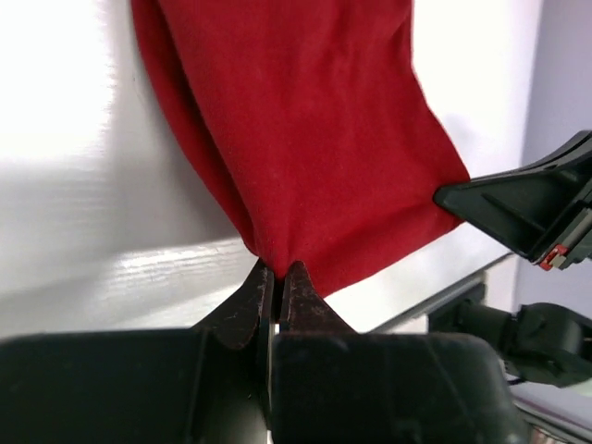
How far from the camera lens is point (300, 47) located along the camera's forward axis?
201mm

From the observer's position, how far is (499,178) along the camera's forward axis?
0.884ft

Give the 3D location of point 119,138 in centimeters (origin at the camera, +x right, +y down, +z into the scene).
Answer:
(-7.6, -3.8, 15.3)

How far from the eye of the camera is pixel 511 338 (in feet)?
1.419

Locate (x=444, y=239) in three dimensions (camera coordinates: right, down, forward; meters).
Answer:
(0.170, 0.014, 0.421)

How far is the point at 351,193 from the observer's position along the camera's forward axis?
9.05 inches

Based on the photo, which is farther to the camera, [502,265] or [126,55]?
[502,265]

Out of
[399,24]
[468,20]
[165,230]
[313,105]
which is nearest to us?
[165,230]

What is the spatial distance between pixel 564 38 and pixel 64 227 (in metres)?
0.785

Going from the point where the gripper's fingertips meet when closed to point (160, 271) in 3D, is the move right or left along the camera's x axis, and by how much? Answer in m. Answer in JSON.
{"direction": "left", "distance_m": 0.062}

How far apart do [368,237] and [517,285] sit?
0.627m

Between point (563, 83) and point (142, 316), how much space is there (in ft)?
2.466

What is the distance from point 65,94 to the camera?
0.450ft

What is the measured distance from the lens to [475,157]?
45.4cm

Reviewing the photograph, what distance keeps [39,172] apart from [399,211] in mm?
216

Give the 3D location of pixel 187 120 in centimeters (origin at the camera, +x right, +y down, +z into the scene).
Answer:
(-5.1, -4.9, 16.5)

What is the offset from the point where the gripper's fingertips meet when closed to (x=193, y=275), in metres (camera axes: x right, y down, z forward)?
(-0.049, 0.009, 0.040)

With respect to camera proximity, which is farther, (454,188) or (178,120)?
(454,188)

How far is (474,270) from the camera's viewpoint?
51.9 cm

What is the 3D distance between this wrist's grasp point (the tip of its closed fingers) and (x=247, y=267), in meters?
0.070

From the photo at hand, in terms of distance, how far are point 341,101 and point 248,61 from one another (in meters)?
0.077

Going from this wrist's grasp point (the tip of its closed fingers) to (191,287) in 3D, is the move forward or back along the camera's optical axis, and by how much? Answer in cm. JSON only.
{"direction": "forward", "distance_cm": 4.0}

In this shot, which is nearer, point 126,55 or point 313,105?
point 126,55

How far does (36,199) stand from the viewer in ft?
0.445

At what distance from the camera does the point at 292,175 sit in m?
0.194

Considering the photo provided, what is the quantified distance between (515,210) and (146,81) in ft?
0.852

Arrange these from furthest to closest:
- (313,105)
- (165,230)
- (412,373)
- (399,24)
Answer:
(399,24) > (313,105) > (165,230) > (412,373)
